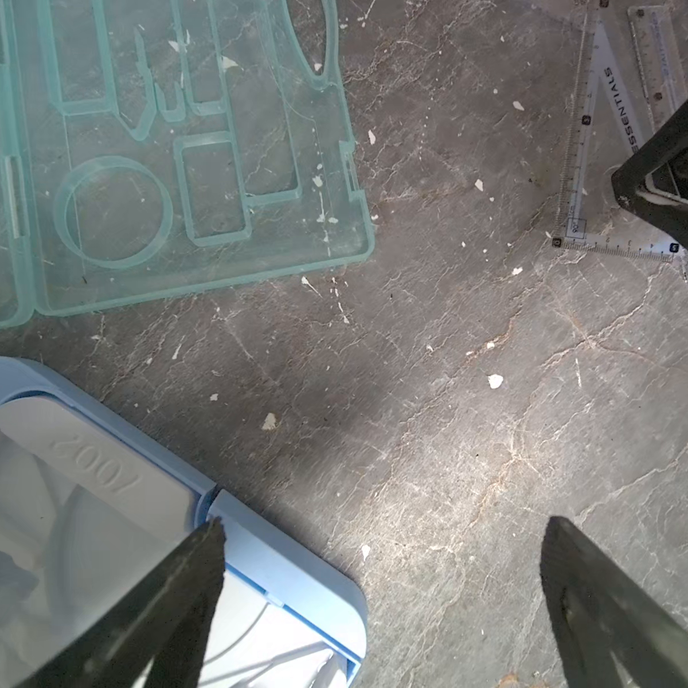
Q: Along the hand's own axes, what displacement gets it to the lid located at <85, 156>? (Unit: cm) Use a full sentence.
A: The TCP reaches the lid located at <85, 156> after a tool-frame translation of 14.3 cm left, 7.5 cm up and 13.8 cm forward.
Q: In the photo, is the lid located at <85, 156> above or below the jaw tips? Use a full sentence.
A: In the photo, the lid located at <85, 156> is above the jaw tips.
